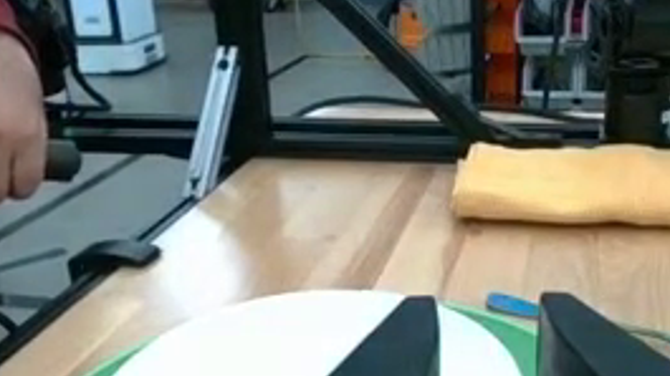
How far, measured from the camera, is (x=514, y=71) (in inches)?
100.71

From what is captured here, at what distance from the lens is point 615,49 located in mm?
661

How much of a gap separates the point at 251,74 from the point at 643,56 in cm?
35.0

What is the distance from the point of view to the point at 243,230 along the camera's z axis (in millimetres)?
629

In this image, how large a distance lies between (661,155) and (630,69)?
8.2cm

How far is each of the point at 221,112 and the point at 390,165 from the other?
0.159m

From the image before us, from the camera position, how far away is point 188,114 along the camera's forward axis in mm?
857

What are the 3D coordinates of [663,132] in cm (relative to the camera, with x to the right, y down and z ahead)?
(28.7, -4.8, 69.1)

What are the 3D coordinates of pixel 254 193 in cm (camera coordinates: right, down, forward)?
(-6.7, 0.4, 70.5)

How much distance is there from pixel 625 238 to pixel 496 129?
0.192 m

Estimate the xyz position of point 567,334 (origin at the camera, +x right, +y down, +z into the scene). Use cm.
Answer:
(2.6, 1.6, 8.9)

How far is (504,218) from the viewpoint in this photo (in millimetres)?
610

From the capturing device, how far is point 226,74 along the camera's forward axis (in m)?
0.751

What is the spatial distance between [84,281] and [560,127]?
1.444ft

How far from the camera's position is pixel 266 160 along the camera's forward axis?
0.786 metres

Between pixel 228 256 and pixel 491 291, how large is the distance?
19.0 cm

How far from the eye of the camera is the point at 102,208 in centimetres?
301.7

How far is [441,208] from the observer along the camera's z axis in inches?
25.36
